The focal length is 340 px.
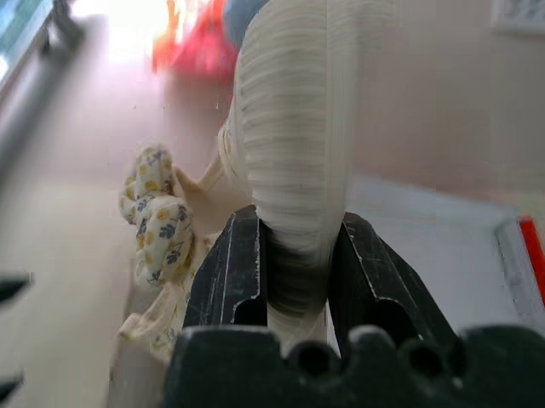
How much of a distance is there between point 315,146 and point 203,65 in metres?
0.38

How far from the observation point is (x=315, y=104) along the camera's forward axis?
66mm

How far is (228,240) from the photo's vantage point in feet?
0.23

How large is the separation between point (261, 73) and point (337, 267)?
44 millimetres

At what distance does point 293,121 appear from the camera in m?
0.07

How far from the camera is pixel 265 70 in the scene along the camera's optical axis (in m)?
0.07

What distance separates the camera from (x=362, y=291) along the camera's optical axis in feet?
0.20

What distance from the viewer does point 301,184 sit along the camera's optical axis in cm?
6.8

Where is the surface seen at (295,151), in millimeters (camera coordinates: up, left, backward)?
(10, -5, -67)

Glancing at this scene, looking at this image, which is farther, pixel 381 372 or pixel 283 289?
pixel 283 289

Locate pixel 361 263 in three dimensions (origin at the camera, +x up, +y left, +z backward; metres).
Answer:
(-0.011, -0.018, -0.064)

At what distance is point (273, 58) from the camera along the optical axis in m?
0.07

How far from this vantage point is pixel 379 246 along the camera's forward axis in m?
0.07

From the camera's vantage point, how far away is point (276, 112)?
0.07m

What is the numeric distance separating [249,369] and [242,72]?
6.1 centimetres

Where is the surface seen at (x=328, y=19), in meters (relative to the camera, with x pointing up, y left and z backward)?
(0.037, -0.012, -0.068)

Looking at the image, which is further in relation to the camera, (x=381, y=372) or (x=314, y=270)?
(x=314, y=270)

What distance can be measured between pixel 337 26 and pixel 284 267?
0.05 m

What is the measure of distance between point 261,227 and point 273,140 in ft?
0.06

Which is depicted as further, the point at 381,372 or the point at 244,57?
the point at 244,57

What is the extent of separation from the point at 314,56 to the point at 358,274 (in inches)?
1.72
